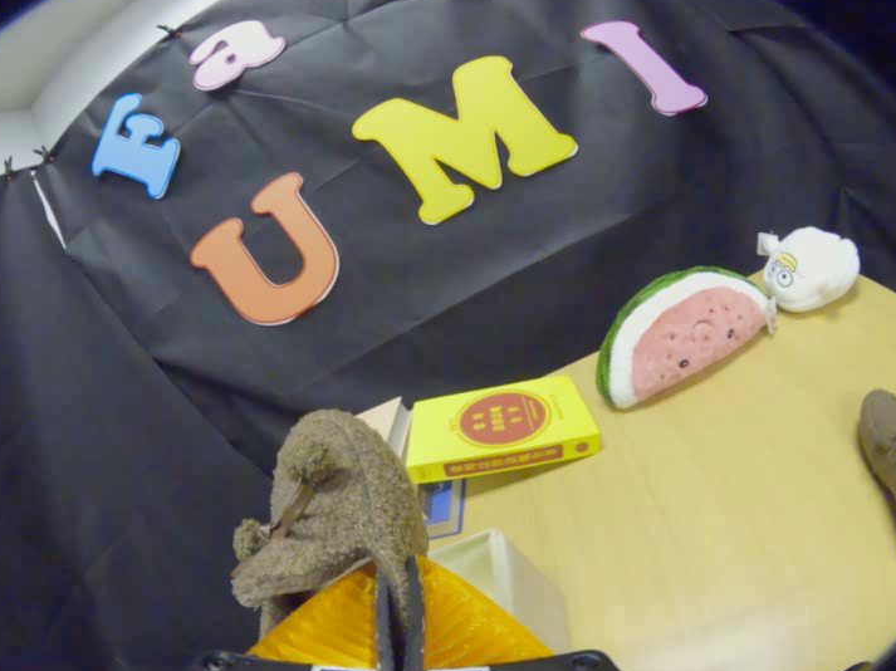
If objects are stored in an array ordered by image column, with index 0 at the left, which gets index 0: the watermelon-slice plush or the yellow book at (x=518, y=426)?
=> the yellow book
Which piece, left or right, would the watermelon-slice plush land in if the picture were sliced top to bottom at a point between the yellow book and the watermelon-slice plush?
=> right
